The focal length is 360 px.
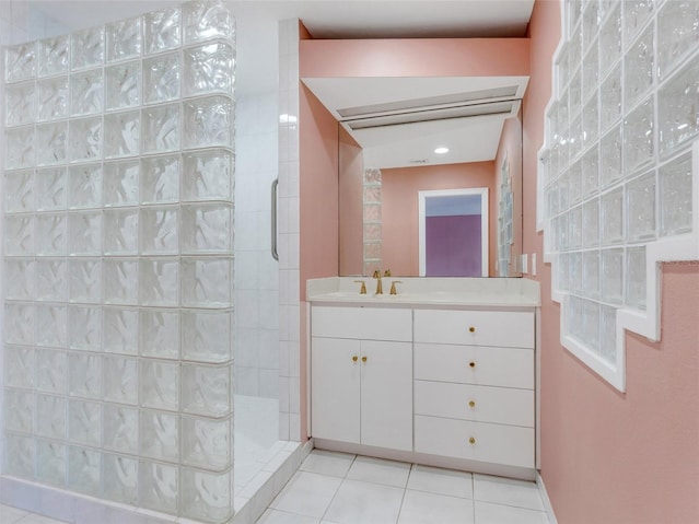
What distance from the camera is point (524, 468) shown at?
5.96ft

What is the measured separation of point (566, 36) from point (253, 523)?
2.26m

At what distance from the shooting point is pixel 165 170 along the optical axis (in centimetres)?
141

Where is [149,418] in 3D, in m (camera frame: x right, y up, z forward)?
(-0.80, -0.63, 1.43)

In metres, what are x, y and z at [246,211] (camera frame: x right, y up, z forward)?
(-0.86, 0.42, 2.98)

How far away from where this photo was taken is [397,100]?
230cm

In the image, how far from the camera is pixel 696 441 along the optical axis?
57 cm

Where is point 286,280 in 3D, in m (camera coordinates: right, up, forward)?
(-0.37, -0.11, 2.06)

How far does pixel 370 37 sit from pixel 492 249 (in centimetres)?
153

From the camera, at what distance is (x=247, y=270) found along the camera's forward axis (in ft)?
9.81

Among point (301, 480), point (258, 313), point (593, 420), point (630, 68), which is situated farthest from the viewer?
point (258, 313)

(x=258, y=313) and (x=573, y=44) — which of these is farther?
(x=258, y=313)

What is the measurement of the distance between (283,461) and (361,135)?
214 cm

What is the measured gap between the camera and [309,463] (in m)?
2.01

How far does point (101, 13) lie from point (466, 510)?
10.8ft

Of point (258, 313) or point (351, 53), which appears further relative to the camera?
point (258, 313)

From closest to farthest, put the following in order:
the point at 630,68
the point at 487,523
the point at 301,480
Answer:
the point at 630,68
the point at 487,523
the point at 301,480

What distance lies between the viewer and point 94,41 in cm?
150

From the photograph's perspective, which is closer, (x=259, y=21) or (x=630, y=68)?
(x=630, y=68)

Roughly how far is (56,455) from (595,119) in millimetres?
2411

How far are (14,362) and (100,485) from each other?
2.26 feet

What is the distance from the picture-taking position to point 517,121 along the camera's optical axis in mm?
2271

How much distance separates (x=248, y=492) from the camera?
1547 millimetres
